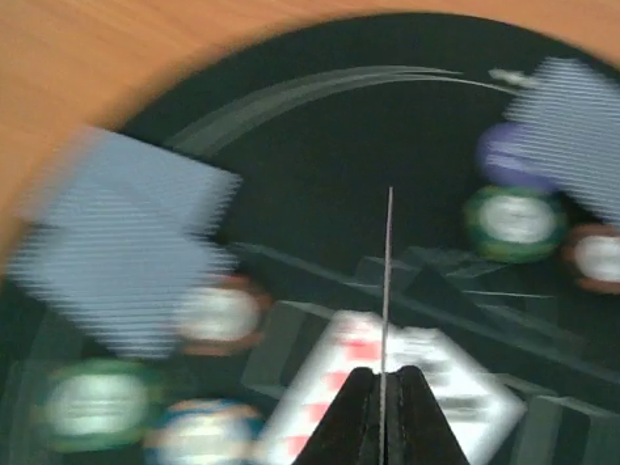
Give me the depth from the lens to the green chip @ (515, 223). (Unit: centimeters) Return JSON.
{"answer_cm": 27.5}
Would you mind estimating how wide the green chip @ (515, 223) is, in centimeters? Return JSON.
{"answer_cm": 4.1}
